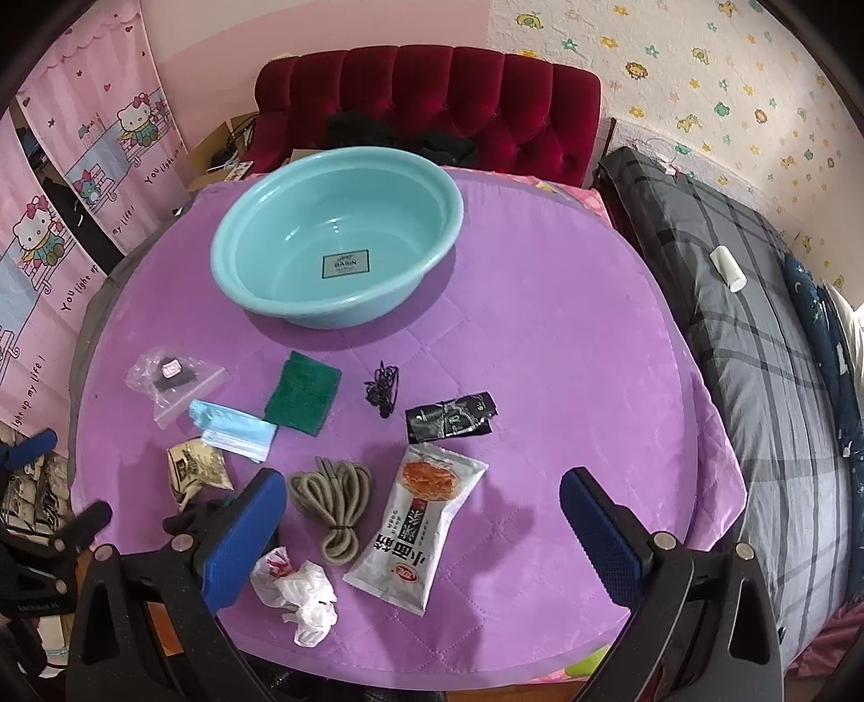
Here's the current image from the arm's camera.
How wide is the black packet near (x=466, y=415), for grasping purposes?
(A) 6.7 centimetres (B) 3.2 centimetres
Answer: B
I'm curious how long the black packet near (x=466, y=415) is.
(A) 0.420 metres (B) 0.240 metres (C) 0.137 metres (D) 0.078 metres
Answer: D
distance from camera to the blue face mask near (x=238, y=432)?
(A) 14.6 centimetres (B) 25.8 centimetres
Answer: B
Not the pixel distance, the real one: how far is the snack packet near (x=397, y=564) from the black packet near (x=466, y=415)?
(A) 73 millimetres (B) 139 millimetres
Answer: B
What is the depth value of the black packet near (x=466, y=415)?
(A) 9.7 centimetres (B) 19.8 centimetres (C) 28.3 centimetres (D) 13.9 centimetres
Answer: C
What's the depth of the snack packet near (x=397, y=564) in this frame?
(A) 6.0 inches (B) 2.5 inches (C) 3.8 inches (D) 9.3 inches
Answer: D
